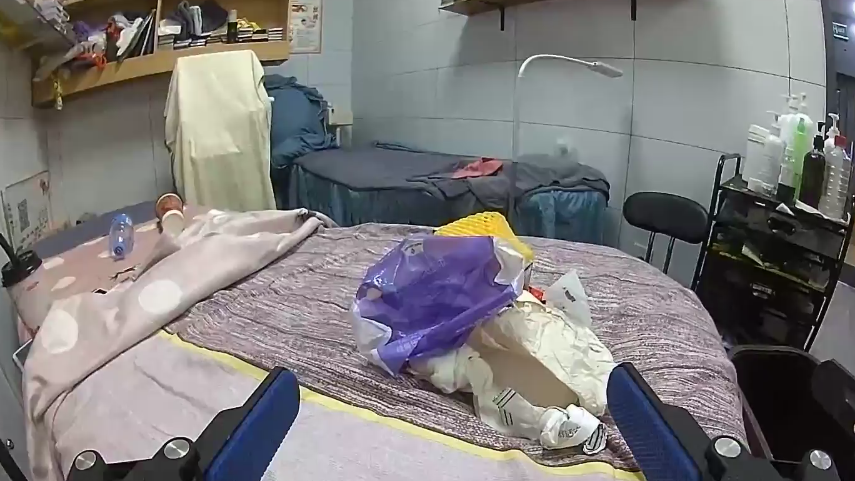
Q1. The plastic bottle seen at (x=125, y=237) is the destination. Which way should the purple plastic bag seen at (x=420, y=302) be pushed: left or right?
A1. left

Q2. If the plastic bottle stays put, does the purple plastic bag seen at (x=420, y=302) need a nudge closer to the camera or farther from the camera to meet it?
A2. farther

